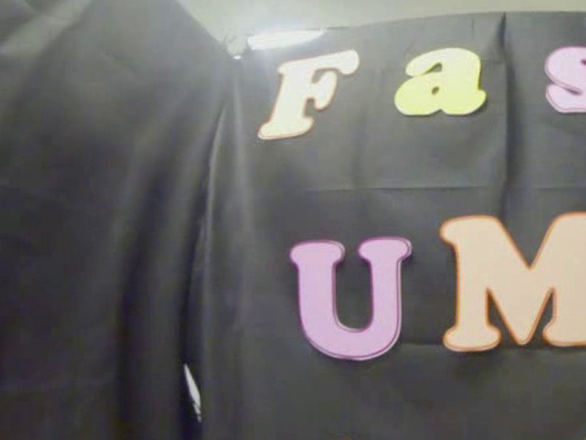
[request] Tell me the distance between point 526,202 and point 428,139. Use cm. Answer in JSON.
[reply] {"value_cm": 31.7}
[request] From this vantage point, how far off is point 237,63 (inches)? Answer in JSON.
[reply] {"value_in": 58.3}
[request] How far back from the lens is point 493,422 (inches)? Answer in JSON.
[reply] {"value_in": 30.3}
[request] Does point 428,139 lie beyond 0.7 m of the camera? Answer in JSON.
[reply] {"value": true}
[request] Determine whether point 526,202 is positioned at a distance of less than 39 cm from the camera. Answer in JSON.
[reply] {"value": false}
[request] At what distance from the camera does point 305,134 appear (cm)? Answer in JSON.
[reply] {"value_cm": 125.4}
